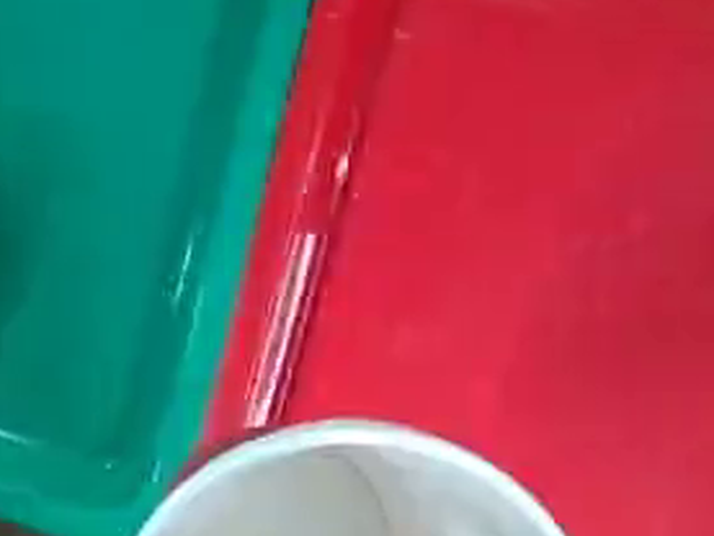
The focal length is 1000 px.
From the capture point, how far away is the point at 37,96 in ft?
1.246

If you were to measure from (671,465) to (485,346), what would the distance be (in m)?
0.079

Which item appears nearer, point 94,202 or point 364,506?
point 364,506

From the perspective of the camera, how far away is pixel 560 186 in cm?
38.0

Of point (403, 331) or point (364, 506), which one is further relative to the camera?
point (403, 331)

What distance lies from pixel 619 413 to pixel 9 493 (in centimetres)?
22.9

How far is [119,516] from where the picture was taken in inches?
14.41

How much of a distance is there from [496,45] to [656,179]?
0.074 metres

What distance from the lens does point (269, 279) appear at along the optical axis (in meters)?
0.355

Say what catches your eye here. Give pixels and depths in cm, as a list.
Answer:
- glossy green tray (210,148): 38.0 cm

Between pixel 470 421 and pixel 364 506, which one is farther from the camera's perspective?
pixel 470 421

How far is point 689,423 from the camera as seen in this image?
38.6cm

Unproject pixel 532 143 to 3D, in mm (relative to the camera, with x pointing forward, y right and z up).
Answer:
(379, 62, 45)

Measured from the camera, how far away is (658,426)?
15.18 inches

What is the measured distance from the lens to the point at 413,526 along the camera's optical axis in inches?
7.34

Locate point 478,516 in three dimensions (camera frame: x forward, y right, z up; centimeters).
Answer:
(16.5, 1.9, -4.0)

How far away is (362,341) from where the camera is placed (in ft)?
1.261

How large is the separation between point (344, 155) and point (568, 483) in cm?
14.7
